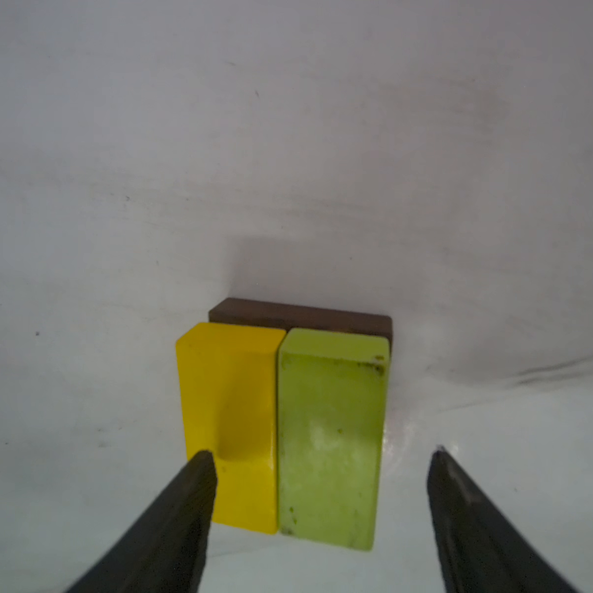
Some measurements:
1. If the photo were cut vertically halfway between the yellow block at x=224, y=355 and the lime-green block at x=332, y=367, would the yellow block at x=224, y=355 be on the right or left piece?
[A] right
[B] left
B
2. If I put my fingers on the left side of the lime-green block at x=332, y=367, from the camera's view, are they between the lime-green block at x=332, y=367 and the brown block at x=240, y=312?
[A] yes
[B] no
A
